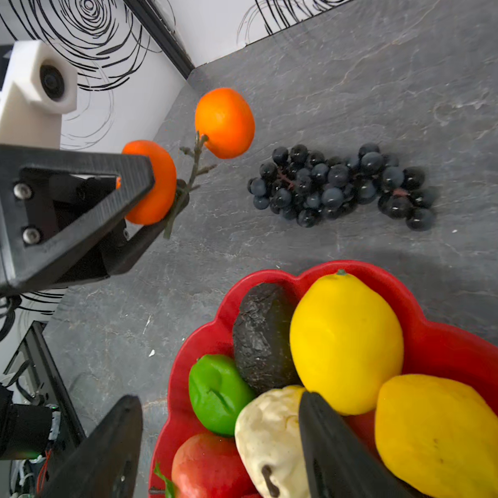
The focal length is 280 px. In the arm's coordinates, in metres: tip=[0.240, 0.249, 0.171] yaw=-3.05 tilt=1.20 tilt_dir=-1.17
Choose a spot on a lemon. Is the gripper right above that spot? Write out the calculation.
Lemon: at (345, 338)
Where the gripper would land: (360, 439)
Offset right in the image ≈ 0.024 m (measured parallel to the ground, though from here the point appears left of the landing spot)
Offset up in the image ≈ 0.042 m
Image right, in the arm's axes = (cos(yaw), sin(yaw)) = (cos(-3.05), sin(-3.05)) = (-0.996, -0.091)
Image up, in the arm's axes = (-sin(yaw), cos(yaw)) = (0.091, -0.996)
Move = offset right × image right + offset up × image up = 0.024 × (-0.996, -0.091) + 0.042 × (0.091, -0.996) = (-0.020, -0.044) m
New position = tip + move = (0.240, 0.249) + (-0.020, -0.044) = (0.220, 0.205) m
Length of the move = √((-0.020)² + (-0.044)²) = 0.048 m
Lined up (within 0.02 m)? 0.048 ≥ 0.02, so no
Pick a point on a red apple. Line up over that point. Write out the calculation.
Red apple: at (209, 474)
Where the gripper would land: (360, 439)
Offset right in the image ≈ -0.087 m
Offset up in the image ≈ -0.020 m
Image right, in the arm's axes = (cos(yaw), sin(yaw)) = (cos(-3.05), sin(-3.05)) = (-0.996, -0.091)
Image up, in the arm's axes = (-sin(yaw), cos(yaw)) = (0.091, -0.996)
Move = offset right × image right + offset up × image up = -0.087 × (-0.996, -0.091) + (-0.020) × (0.091, -0.996) = (0.085, 0.028) m
New position = tip + move = (0.240, 0.249) + (0.085, 0.028) = (0.325, 0.277) m
Length of the move = √(0.085² + 0.028²) = 0.089 m
Lined up before moving (within 0.02 m)? 0.089 ≥ 0.02, so no
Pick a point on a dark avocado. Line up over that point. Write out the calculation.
Dark avocado: at (262, 350)
Where the gripper would land: (360, 439)
Offset right in the image ≈ -0.038 m
Offset up in the image ≈ 0.050 m
Image right, in the arm's axes = (cos(yaw), sin(yaw)) = (cos(-3.05), sin(-3.05)) = (-0.996, -0.091)
Image up, in the arm's axes = (-sin(yaw), cos(yaw)) = (0.091, -0.996)
Move = offset right × image right + offset up × image up = -0.038 × (-0.996, -0.091) + 0.050 × (0.091, -0.996) = (0.042, -0.046) m
New position = tip + move = (0.240, 0.249) + (0.042, -0.046) = (0.282, 0.203) m
Length of the move = √(0.042² + (-0.046)²) = 0.062 m
Lined up before moving (within 0.02 m)? 0.062 ≥ 0.02, so no
